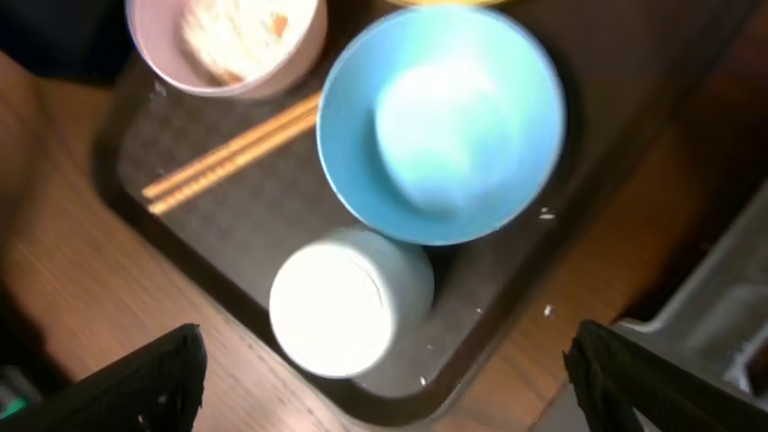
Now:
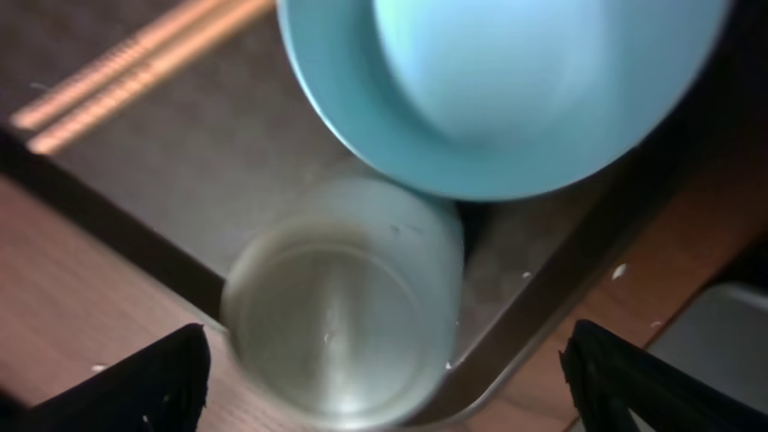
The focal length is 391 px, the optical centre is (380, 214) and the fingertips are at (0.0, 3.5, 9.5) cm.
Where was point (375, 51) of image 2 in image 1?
[375, 154]
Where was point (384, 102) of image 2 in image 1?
[377, 186]
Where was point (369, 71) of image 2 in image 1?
[369, 167]
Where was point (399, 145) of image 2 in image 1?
[381, 211]
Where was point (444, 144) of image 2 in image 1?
[416, 213]
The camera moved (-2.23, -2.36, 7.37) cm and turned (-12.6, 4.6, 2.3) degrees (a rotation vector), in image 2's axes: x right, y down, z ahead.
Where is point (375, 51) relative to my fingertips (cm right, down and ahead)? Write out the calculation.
Match in image 1: (375, 154)
Lens distortion: small
Without the rotation = (375, 154) rotated by (12.6, -4.6, -2.3) degrees = (338, 62)
Parallax in x = 338 - 375 = -37 px
Pixels from centre = 338 - 380 = -42 px
Depth = (focal length * move right - pixels from centre * move ahead) / parallax = (391 * (-2.23) - (-42) * 7.37) / (-37) = (-871.93 - (-309.54)) / (-37) = -562.39 / (-37) = 15.2 cm
Right of the camera = (x - centre x) * depth / focal length = (375 - 380) * 15.2 / 391 = -0.2 cm
Down from the camera = (y - centre y) * depth / focal length = (51 - 214) * 15.2 / 391 = -6.3 cm
From the fingertips = (right, down, depth) - fingertips = (-0.2, -6.3, 15.2) - (0.0, 3.5, 9.5) = (-0.2, -9.8, 5.7) cm
Would closing now pinch that exact spot? no
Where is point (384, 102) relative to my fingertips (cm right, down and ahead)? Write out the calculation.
Match in image 1: (377, 186)
Lens distortion: small
Without the rotation = (377, 186) rotated by (12.6, -4.6, -2.3) degrees = (342, 97)
Parallax in x = 342 - 384 = -42 px
Pixels from centre = 342 - 380 = -38 px
Depth = (focal length * move right - pixels from centre * move ahead) / parallax = (391 * (-2.23) - (-38) * 7.37) / (-42) = (-871.93 - (-280.06)) / (-42) = -591.87 / (-42) = 14.1 cm
Right of the camera = (x - centre x) * depth / focal length = (384 - 380) * 14.1 / 391 = 0.1 cm
Down from the camera = (y - centre y) * depth / focal length = (102 - 214) * 14.1 / 391 = -4.0 cm
From the fingertips = (right, down, depth) - fingertips = (0.1, -4.0, 14.1) - (0.0, 3.5, 9.5) = (0.1, -7.5, 4.6) cm
Would closing now pinch that exact spot? no
